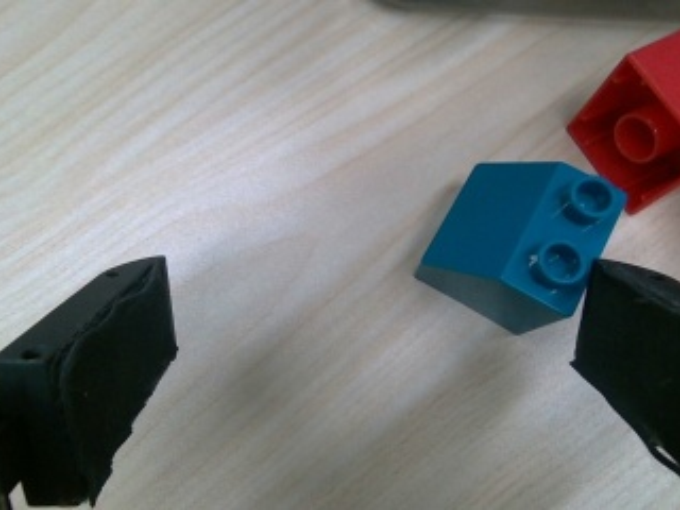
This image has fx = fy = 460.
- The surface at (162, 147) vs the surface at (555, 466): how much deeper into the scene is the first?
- About 2.7 centimetres.
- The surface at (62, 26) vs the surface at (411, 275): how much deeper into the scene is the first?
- About 2.7 centimetres.
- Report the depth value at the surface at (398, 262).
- About 12.6 centimetres.
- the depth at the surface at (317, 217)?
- About 13.0 centimetres.
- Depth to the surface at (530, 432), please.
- About 11.3 centimetres.
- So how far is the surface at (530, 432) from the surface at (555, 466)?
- About 0.9 centimetres.
